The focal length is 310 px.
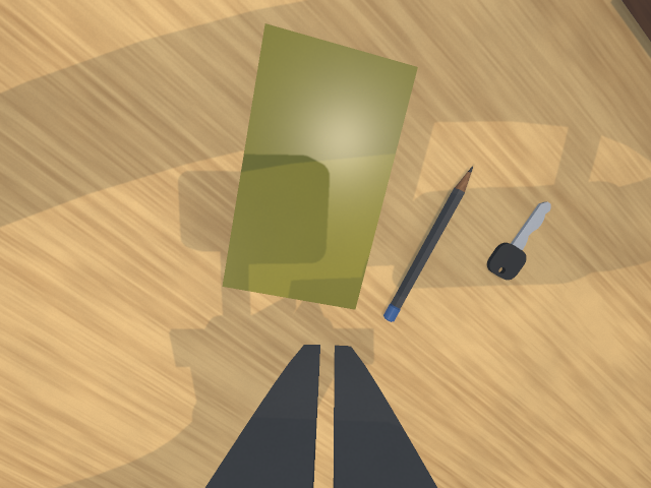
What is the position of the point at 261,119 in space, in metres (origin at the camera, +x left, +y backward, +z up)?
(0.023, -0.109, 0.045)

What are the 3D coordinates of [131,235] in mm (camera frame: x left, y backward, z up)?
(102, -161, 5)

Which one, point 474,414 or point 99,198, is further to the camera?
point 474,414

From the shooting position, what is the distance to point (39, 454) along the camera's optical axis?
184 millimetres

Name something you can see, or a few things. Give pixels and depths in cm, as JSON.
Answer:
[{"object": "pencil", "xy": [427, 248], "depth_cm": 16.9}, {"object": "key", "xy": [514, 250], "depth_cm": 17.7}, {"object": "block", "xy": [314, 168], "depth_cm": 11.5}]

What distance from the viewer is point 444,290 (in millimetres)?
182

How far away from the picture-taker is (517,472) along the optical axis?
0.218m

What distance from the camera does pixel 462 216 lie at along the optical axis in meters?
0.173

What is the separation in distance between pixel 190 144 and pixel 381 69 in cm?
9.9

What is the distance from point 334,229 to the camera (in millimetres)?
120

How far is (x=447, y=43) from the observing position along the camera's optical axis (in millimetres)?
153

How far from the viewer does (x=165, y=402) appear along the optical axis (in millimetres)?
183

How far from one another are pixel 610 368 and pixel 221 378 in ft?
0.835

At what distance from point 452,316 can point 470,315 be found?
0.012m

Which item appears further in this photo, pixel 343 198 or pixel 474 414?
pixel 474 414

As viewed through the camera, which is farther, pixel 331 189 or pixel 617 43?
pixel 617 43

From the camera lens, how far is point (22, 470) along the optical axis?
0.185 metres

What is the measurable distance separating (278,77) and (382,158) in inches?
1.85
